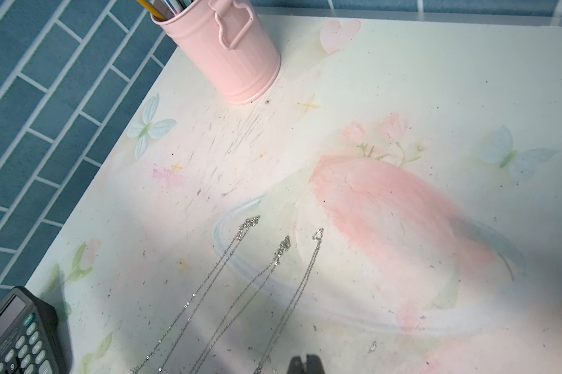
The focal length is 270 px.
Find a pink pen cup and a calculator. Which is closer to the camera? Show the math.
Pink pen cup: at (218, 32), depth ≈ 27.4 cm
Calculator: at (13, 352), depth ≈ 34.8 cm
Compare the depths: 27.4 < 34.8
Closer: pink pen cup
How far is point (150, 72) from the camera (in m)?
0.524
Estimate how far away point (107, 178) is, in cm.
44.0
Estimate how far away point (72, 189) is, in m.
0.497
